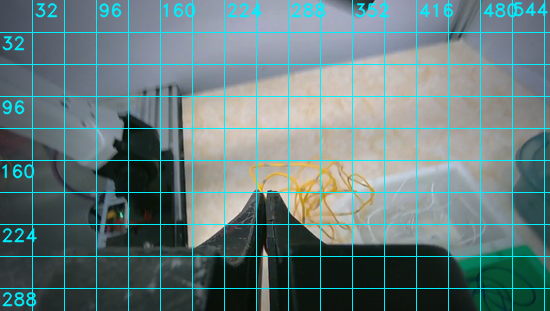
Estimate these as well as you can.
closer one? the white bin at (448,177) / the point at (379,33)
white bin at (448,177)
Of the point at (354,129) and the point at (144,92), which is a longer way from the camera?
point at (144,92)
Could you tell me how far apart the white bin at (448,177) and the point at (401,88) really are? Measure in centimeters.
27.8
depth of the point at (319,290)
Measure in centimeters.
3.1
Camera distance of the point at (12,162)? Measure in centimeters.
53.3
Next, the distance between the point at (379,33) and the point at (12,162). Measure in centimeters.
83.6
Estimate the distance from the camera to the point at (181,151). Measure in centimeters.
53.7
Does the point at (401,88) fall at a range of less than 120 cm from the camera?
yes
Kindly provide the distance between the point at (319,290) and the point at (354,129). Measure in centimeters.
52.4
